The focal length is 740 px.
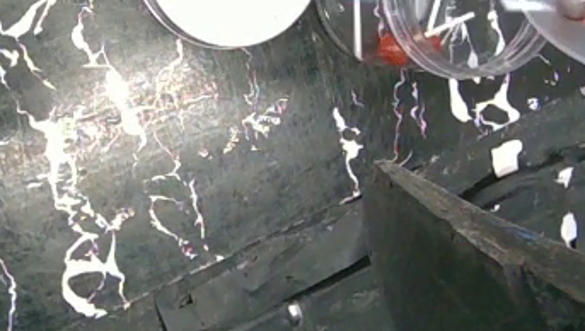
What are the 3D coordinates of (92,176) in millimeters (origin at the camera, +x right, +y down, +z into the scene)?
(-83, 5, 300)

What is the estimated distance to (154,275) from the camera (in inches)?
12.71

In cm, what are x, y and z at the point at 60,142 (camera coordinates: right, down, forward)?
(-9.4, -0.9, 29.1)

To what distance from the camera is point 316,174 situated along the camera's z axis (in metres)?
0.353

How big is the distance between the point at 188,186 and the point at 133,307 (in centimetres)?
5.8

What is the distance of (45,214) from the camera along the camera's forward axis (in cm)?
29.4

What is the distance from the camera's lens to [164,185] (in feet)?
1.039

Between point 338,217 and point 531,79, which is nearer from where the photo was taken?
point 338,217

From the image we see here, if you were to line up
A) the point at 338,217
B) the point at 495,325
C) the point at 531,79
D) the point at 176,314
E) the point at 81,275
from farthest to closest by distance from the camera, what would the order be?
the point at 531,79, the point at 338,217, the point at 176,314, the point at 81,275, the point at 495,325

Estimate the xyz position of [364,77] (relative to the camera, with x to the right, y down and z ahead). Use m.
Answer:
(0.032, -0.042, 0.355)

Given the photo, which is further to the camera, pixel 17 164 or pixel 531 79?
pixel 531 79

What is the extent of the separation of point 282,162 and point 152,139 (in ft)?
0.209

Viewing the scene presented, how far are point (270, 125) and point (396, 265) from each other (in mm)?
202

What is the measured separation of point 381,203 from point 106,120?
0.179 meters

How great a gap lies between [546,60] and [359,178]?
0.401 feet

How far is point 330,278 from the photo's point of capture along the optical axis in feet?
1.233

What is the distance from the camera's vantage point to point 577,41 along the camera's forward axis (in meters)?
0.304

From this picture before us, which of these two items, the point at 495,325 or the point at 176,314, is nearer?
the point at 495,325

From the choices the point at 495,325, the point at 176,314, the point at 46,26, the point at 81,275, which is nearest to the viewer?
the point at 495,325

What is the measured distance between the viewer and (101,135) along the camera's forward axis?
0.298 metres

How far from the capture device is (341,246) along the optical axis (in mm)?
376

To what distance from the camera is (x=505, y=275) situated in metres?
0.099

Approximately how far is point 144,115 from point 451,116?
15.9 cm
